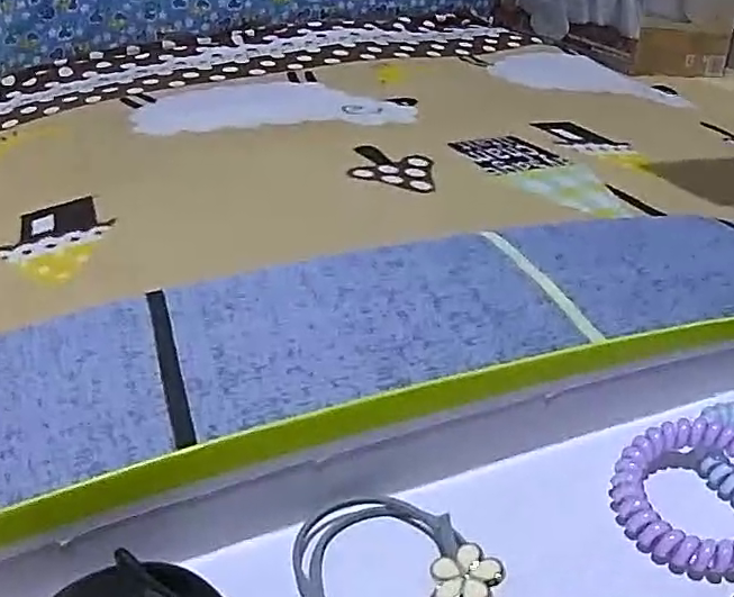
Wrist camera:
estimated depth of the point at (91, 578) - 14.3 cm
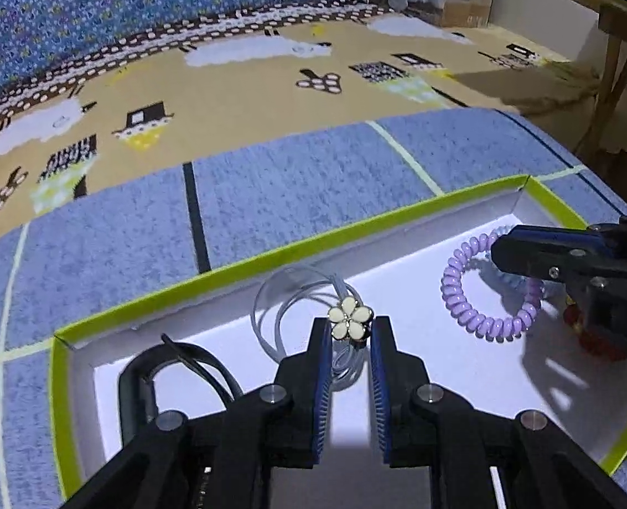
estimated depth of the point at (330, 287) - 16.6 cm
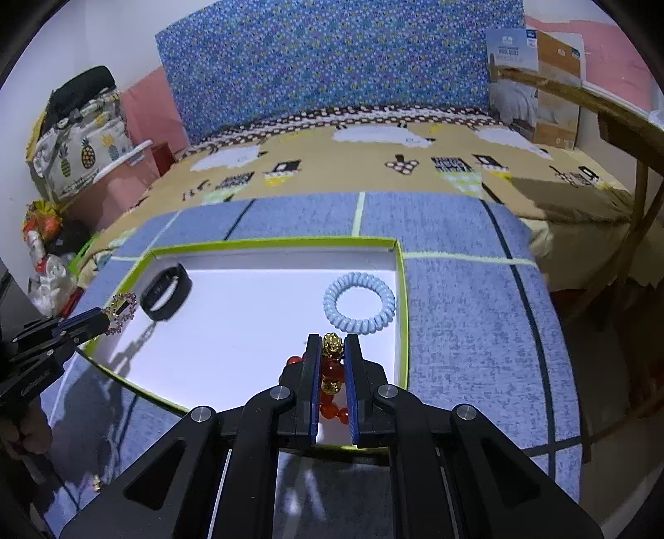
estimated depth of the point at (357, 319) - 18.1 cm
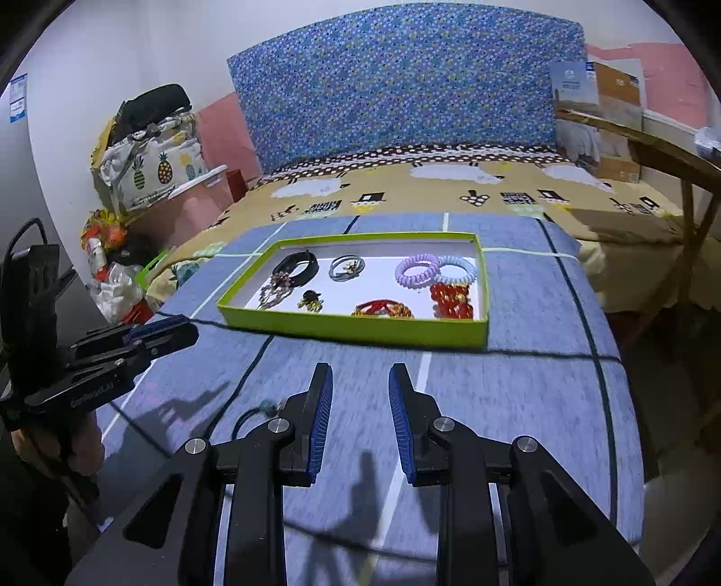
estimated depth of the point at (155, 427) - 20.0 cm
